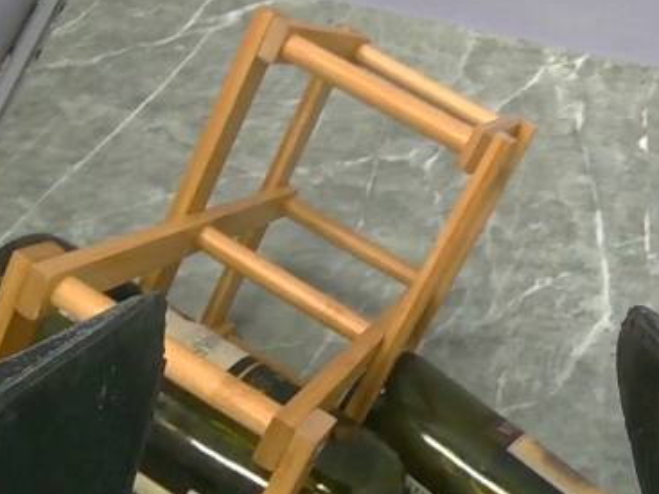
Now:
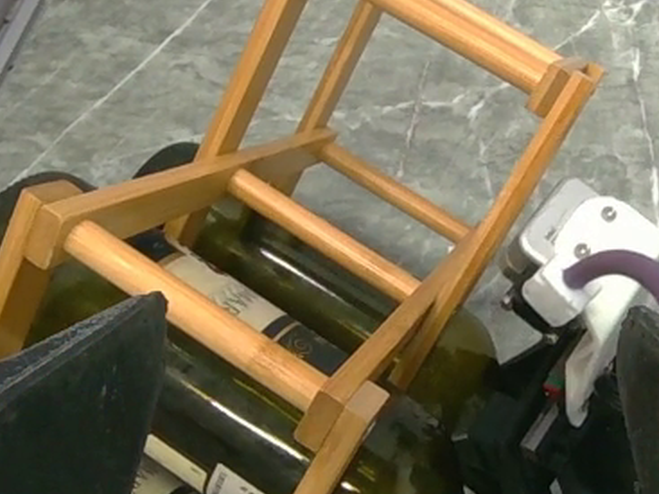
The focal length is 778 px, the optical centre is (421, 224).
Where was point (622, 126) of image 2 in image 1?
[567, 173]
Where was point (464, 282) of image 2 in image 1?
[410, 321]
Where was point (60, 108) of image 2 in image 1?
[41, 172]
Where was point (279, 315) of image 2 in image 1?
[242, 356]
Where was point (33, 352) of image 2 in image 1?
on the gripper
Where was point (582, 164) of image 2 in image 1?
[531, 209]
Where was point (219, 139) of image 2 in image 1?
[189, 198]
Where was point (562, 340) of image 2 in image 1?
moved
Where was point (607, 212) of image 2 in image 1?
moved
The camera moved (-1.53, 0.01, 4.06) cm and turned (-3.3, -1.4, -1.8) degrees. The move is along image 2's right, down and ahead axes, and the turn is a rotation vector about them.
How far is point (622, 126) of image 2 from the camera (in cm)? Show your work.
Same point in image 1: (567, 173)
Lens distortion: small
With the camera's turn undone = (567, 173) rotated by (3.3, 1.4, 1.8) degrees = (590, 132)
Disparity in x = 590 - 622 = -32 px
Pixels from centre = 590 - 421 = 169 px
Depth = (focal length · move right - pixels from centre · move ahead) / disparity = (778 · (-1.53) - 169 · 4.06) / (-32) = (-1190.34 - 686.14) / (-32) = -1876.48 / (-32) = 58.6 cm
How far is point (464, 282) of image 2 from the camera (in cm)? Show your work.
Same point in image 1: (410, 321)
Lens distortion: small
With the camera's turn undone = (410, 321) rotated by (3.3, 1.4, 1.8) degrees = (427, 276)
Disparity in x = 427 - 464 = -37 px
Pixels from centre = 427 - 421 = 6 px
Depth = (focal length · move right - pixels from centre · move ahead) / disparity = (778 · (-1.53) - 6 · 4.06) / (-37) = (-1190.34 - 24.36) / (-37) = -1214.7 / (-37) = 32.8 cm
